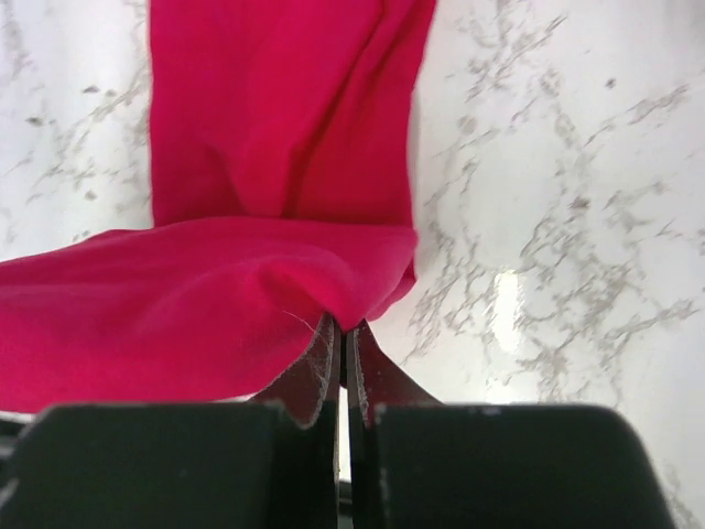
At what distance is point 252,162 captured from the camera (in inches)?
12.25

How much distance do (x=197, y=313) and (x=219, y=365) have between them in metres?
0.02

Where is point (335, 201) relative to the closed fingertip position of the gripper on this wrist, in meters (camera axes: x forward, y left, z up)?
(0.165, 0.009, 0.068)

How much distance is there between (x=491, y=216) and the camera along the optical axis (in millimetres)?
310

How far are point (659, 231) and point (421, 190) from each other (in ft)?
0.53

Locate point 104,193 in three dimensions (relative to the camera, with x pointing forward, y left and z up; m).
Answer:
(0.375, 0.216, 0.063)

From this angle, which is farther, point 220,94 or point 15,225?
point 15,225

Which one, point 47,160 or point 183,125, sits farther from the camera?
point 47,160

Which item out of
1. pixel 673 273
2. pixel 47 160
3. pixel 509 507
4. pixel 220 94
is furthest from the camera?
pixel 47 160

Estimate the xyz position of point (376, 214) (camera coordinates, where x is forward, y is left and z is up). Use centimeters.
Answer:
(31.0, -1.8, 3.7)

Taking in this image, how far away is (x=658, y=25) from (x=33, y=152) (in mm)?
506

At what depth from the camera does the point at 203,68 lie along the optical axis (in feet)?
1.08

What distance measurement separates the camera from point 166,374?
6.69 inches

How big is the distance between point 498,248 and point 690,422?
0.17 metres

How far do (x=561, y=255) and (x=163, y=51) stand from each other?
337 millimetres

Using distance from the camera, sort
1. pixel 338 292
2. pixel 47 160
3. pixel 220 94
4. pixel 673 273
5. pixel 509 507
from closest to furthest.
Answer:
pixel 509 507, pixel 338 292, pixel 673 273, pixel 220 94, pixel 47 160

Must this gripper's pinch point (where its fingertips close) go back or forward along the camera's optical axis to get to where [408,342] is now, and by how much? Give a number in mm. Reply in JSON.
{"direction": "forward", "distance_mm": 178}

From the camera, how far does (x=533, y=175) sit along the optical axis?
302mm

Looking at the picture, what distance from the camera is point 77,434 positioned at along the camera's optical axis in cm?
3.3

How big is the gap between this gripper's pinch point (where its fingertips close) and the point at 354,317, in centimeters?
1.1

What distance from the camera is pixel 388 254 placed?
25.2 cm

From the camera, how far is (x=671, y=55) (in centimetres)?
28.1

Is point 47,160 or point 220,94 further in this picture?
point 47,160

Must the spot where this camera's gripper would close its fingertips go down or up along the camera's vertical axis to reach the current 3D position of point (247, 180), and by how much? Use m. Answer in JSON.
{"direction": "up", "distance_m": 0.083}

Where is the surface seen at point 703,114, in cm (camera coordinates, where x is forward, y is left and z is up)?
(27.9, -23.1, 9.9)

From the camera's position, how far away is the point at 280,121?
1.018ft

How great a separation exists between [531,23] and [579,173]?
0.11 m
